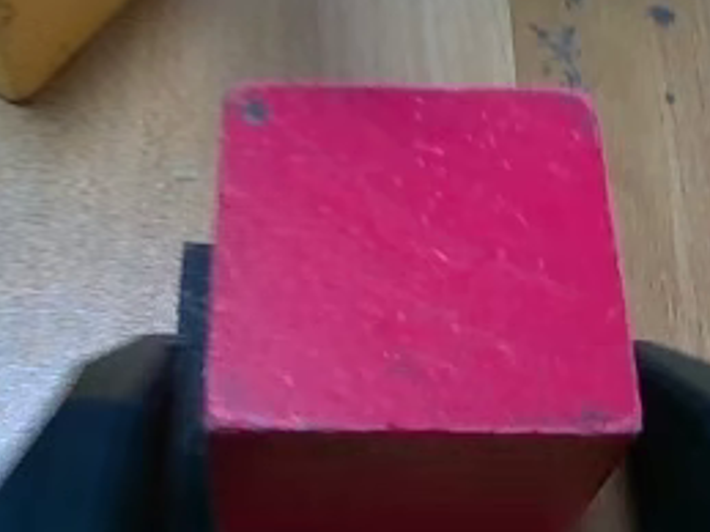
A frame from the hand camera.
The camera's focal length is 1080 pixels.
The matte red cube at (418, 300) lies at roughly 10.4cm from the camera.
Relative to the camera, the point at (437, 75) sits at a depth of 17.2cm.
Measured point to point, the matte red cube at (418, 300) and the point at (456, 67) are 7.7cm apart.
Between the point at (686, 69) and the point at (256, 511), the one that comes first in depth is the point at (256, 511).
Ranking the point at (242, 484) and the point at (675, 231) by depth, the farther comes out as the point at (675, 231).
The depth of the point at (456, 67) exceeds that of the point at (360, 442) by 7.3cm.
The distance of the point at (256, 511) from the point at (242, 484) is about 0.8cm.
